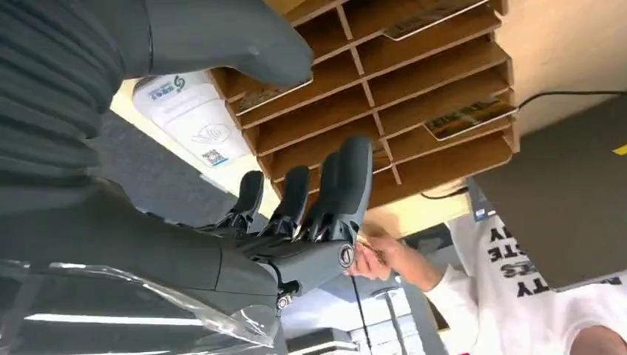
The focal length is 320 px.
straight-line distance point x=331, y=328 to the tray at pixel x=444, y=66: 5261 millimetres
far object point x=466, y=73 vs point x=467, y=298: point x=467, y=298
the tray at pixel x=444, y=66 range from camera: 241 millimetres
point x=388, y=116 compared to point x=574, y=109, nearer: point x=388, y=116
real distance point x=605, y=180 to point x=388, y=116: 275 millimetres
